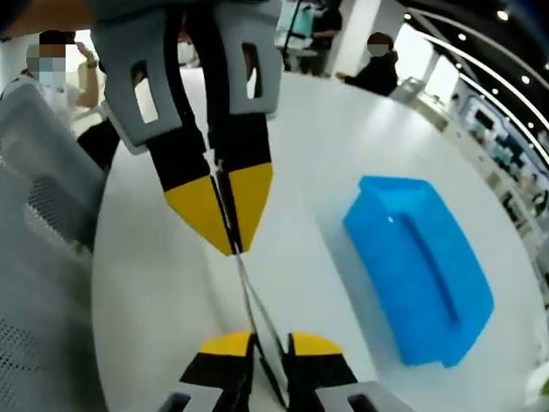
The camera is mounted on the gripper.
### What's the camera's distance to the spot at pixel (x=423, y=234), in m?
Approximately 0.211 m.

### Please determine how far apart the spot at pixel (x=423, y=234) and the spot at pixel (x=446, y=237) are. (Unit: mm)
Estimated: 33 mm.

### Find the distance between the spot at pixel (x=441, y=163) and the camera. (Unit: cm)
I'd say 44.9 cm.

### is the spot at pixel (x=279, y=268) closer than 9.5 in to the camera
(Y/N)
Y.

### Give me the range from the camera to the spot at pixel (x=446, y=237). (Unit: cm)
Maybe 18.2 cm.

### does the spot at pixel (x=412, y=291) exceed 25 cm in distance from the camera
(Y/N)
N.

